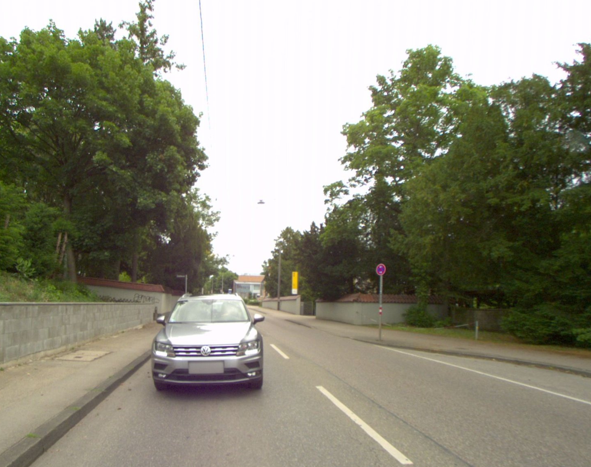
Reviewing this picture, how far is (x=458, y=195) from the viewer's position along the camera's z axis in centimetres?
1493

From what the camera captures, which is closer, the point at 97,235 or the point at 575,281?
the point at 575,281

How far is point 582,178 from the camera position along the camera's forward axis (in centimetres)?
1667

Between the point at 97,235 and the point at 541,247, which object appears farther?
the point at 97,235

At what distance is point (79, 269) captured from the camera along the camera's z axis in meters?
21.9

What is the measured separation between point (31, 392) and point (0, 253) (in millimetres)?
6669

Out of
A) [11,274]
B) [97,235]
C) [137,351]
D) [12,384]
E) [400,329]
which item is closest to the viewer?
[12,384]

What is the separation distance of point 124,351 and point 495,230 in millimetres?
14464

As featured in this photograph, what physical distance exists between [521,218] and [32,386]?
667 inches

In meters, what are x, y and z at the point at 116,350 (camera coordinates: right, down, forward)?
(-5.12, 3.28, 9.51)

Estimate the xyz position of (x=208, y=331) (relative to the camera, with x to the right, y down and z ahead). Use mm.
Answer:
(-1527, 1691, 6145)

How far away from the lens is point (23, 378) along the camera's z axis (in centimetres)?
548

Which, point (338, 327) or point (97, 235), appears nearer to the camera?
point (97, 235)

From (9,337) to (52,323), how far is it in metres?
1.80

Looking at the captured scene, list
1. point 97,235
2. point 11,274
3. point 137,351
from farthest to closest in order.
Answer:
1. point 97,235
2. point 11,274
3. point 137,351

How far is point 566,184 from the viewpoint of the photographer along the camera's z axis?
52.4ft

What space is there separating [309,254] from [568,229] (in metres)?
13.7

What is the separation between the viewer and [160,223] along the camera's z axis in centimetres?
1790

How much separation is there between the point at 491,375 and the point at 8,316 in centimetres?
1059

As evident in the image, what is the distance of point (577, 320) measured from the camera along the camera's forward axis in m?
14.4

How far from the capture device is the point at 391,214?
25.4 metres

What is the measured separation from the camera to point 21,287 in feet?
33.8

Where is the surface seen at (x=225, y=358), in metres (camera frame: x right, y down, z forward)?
(-1.04, 1.82, 5.20)
